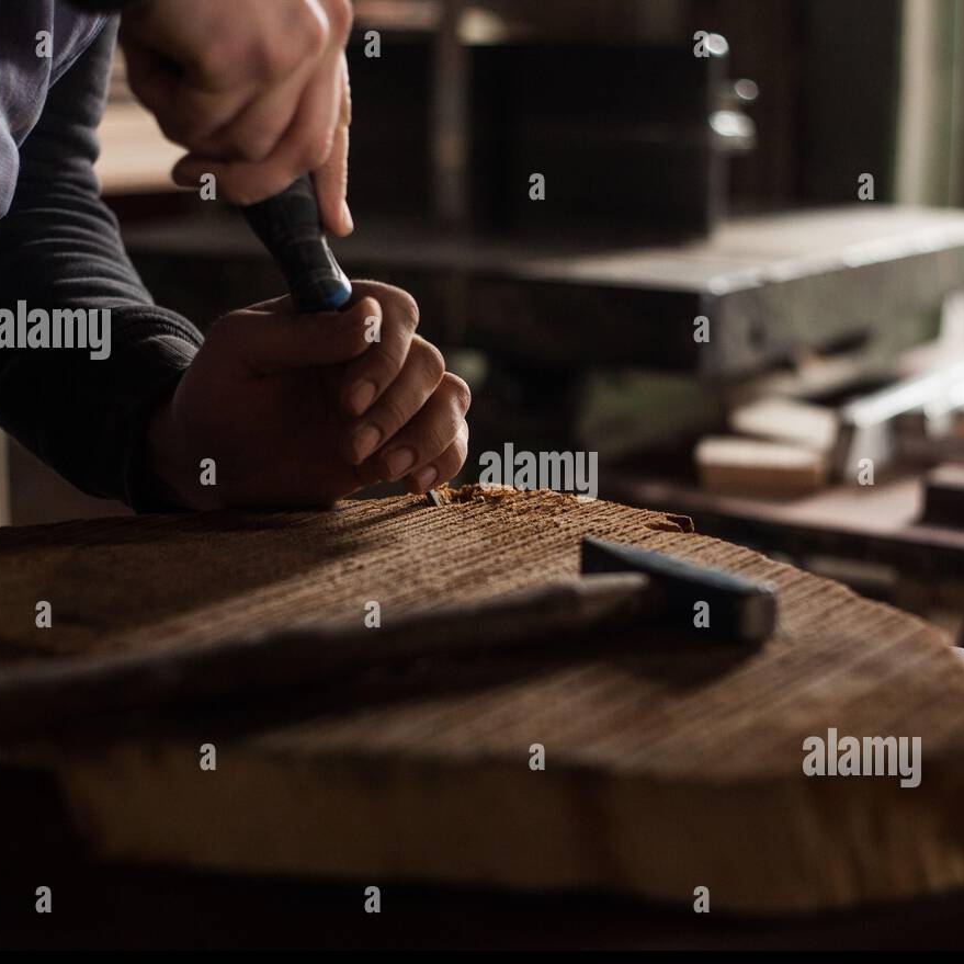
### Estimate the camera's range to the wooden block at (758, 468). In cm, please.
About 169.2 centimeters from the camera.

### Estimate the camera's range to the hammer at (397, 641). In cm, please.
About 85.8 centimeters from the camera.

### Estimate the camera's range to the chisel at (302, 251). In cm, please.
About 103.4 centimeters from the camera.

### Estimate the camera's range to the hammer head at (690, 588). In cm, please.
About 90.9 centimeters from the camera.

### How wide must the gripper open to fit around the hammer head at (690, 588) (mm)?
I'd say 25 millimeters.

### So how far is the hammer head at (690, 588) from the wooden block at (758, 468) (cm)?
Straight line: 79.1 centimeters.

